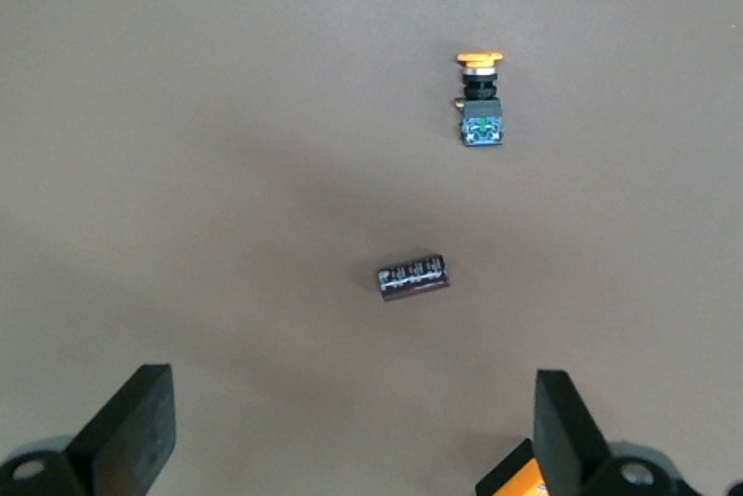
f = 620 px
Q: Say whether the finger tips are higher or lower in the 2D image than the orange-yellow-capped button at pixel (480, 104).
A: The finger tips are lower in the 2D image.
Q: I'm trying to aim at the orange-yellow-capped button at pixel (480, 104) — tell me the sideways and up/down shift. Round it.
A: Aiming the tool tip at the orange-yellow-capped button at pixel (480, 104) without moving forward requires 8 cm to the right and 6 cm up.
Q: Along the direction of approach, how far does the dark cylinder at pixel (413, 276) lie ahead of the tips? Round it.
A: Looking down the gripper's axis, the fingertips are behind the dark cylinder at pixel (413, 276) by 38 cm.
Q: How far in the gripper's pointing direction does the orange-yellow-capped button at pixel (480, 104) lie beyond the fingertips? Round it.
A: Ignoring sideways offset, the orange-yellow-capped button at pixel (480, 104) is ahead of the fingertips along the gripper's axis by 37 cm.
